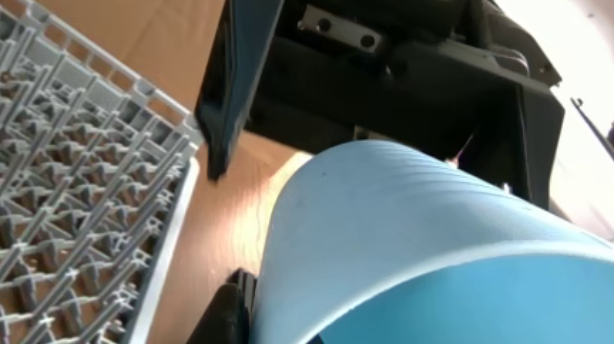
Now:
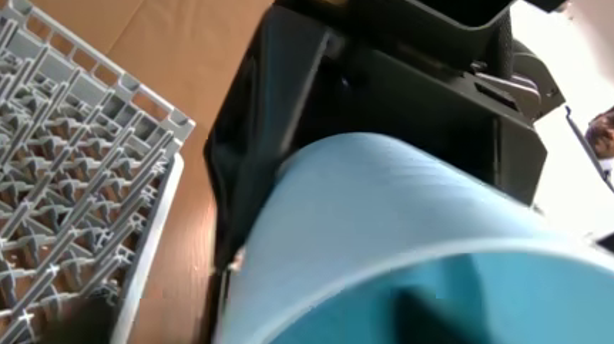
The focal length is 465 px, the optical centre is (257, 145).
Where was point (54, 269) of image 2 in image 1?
[73, 273]
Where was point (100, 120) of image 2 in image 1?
[116, 125]
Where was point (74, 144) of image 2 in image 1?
[91, 149]
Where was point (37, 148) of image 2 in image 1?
[56, 154]
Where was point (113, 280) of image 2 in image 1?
[131, 284]
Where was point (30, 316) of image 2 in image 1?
[50, 319]
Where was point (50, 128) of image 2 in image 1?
[68, 134]
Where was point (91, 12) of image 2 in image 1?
[107, 18]
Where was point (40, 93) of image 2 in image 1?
[58, 99]
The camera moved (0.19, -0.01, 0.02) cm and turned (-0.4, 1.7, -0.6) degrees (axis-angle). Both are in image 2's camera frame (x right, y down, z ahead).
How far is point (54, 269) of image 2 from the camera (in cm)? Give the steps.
Same point in image 1: (73, 273)
Lens distortion: small
Without the rotation = (73, 273) rotated by (0.4, -1.7, 0.6) degrees = (56, 269)
Parallax in x = 56 - 54 = 2 px, too small to triangulate
Estimated depth: about 49.7 cm
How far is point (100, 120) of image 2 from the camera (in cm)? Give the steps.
Same point in image 1: (116, 125)
Lens distortion: small
Without the rotation = (116, 125) rotated by (0.4, -1.7, 0.6) degrees = (101, 120)
Parallax in x = 101 - 100 = 1 px, too small to triangulate
Estimated depth: about 72.4 cm
